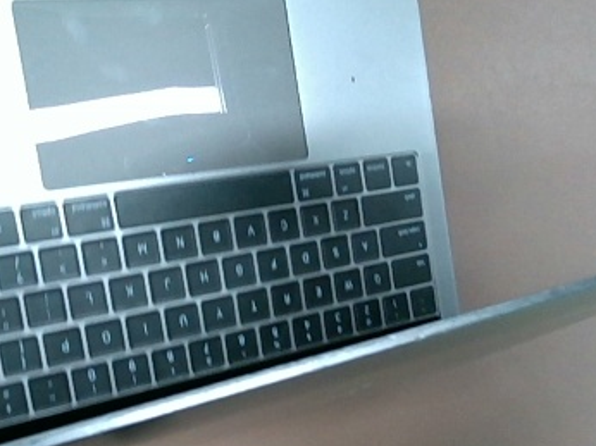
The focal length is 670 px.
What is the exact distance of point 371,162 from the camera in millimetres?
370

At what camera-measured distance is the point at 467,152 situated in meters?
0.411

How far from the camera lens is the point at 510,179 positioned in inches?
16.80

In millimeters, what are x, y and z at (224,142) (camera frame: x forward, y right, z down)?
(327, -36, -39)

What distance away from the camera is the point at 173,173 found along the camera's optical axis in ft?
1.026

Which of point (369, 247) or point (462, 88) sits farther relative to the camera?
point (462, 88)

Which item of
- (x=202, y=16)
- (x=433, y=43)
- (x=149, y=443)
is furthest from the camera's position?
(x=433, y=43)

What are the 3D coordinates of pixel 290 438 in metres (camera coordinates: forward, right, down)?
(0.341, -0.004, 0.112)

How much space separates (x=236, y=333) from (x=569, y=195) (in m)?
0.248

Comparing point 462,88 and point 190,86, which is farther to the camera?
point 462,88

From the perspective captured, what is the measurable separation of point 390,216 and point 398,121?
0.052 meters

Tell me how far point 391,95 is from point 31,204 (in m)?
0.202

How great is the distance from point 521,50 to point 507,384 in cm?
20.4

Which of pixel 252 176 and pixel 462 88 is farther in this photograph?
pixel 462 88

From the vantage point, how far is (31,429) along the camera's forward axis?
273 millimetres

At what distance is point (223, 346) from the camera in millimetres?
321

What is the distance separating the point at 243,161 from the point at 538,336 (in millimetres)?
227

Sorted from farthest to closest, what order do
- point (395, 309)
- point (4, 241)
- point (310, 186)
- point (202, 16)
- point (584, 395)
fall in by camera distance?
point (584, 395) > point (395, 309) > point (310, 186) > point (202, 16) > point (4, 241)

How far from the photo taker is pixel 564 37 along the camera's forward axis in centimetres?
45.5

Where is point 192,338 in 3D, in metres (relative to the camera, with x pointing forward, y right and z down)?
(0.313, -0.051, 0.055)

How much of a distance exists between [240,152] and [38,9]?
0.368ft

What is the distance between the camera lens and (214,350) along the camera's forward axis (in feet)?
1.045

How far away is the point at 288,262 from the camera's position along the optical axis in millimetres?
342
